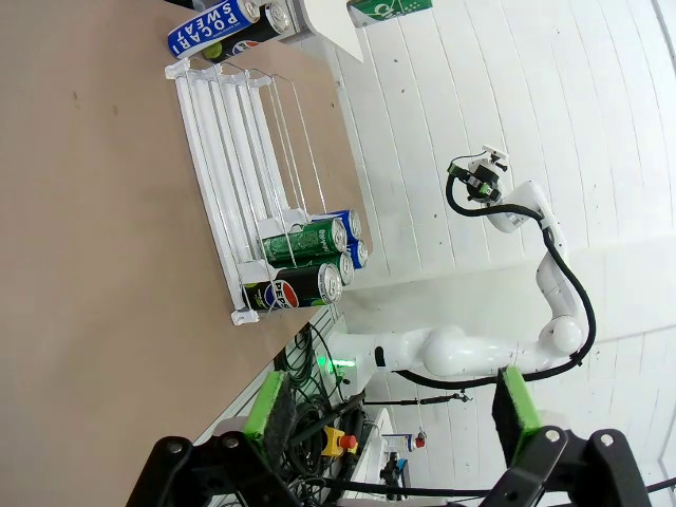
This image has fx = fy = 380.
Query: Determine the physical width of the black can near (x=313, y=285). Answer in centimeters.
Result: About 5.2 centimeters
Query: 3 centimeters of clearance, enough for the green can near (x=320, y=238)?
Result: Nope
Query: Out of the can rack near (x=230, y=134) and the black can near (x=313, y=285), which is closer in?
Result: The black can
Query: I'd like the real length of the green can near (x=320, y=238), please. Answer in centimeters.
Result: About 12.9 centimeters
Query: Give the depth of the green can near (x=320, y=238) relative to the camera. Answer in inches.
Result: About 21.4 inches
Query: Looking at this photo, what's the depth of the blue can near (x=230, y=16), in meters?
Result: About 0.410 meters
